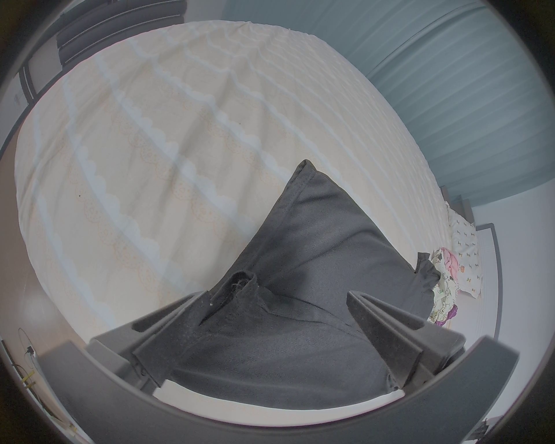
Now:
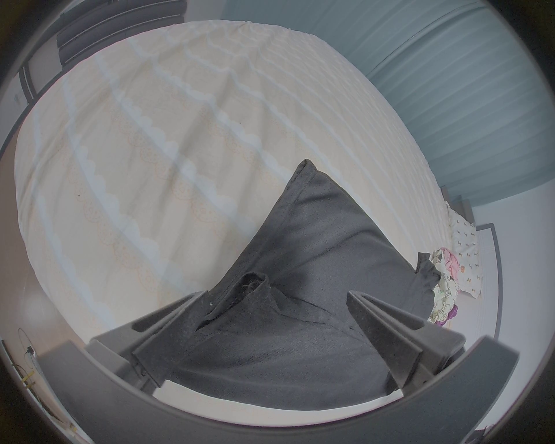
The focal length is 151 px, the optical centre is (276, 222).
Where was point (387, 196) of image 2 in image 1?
[386, 196]
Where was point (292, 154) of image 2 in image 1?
[291, 154]
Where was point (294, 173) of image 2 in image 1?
[293, 174]
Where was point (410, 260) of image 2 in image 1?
[409, 260]
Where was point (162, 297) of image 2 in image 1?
[162, 296]
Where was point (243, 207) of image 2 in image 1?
[243, 207]
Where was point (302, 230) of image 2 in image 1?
[301, 230]
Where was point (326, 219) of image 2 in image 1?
[325, 219]
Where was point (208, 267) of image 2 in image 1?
[208, 266]
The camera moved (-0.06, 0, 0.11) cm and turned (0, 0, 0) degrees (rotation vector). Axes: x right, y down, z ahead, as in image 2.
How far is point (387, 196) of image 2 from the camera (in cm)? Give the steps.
In image 1: (386, 196)
Lens distortion: too large to triangulate
Estimated depth: about 28.0 cm
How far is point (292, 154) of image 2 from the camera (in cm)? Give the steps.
In image 1: (291, 154)
Lens distortion: small
Corrected for the turn = (291, 154) rotated by (0, 0, 0) degrees = (291, 154)
Disparity in x = 291 - 292 = -1 px, too small to triangulate
Estimated depth: about 18.5 cm
